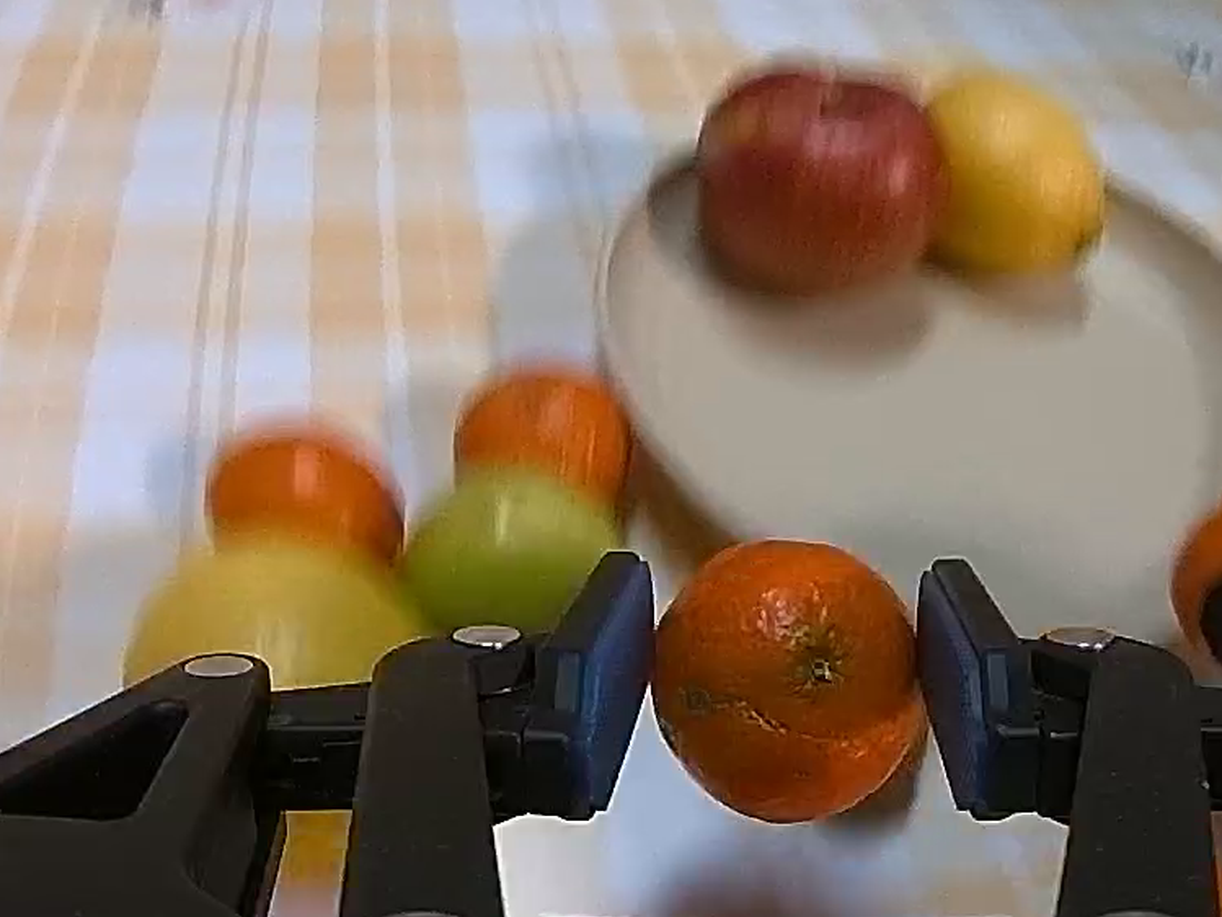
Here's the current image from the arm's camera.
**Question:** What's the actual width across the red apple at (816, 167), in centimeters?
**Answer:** 6.2 cm

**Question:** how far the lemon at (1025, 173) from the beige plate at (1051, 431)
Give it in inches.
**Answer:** 2.8 in

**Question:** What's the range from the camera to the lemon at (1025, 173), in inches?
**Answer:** 12.8 in

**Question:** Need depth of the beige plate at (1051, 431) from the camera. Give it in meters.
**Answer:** 0.312 m

